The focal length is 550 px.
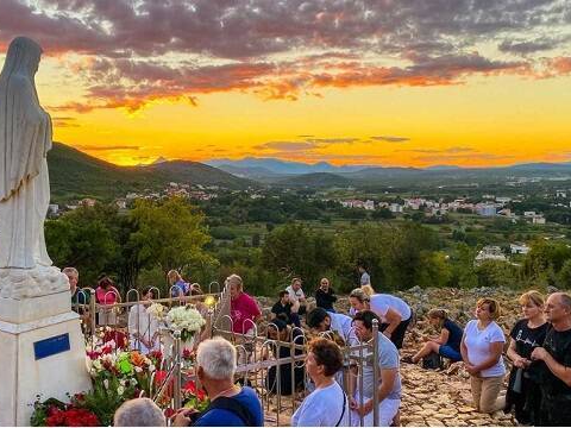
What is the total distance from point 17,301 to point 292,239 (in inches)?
1172

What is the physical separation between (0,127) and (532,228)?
178 feet

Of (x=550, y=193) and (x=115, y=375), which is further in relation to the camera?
(x=550, y=193)

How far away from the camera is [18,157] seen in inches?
202

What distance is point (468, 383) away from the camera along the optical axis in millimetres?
8263

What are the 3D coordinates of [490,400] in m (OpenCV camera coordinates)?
(2.55, 2.32, 7.01)

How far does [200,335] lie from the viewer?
7.70 meters

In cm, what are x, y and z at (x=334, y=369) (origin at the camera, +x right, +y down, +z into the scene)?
(34, 107, 379)

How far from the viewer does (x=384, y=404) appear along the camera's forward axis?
5.39 m

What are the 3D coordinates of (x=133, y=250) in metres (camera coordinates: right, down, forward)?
(-7.89, 1.89, 28.01)

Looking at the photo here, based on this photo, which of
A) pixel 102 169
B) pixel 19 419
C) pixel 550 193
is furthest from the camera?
pixel 550 193

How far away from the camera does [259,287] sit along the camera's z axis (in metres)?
30.4

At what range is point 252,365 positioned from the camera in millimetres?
5205

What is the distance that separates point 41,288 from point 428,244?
3480 centimetres

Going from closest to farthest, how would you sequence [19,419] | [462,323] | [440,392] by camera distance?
1. [19,419]
2. [440,392]
3. [462,323]

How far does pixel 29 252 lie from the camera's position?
5308mm

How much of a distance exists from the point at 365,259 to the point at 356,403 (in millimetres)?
30702

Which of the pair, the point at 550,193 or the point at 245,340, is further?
the point at 550,193

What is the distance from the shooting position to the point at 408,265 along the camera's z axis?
36.2 meters

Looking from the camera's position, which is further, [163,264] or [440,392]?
[163,264]

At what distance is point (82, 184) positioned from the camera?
4339cm

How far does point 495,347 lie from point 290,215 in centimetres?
5198

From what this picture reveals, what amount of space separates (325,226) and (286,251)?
20089mm
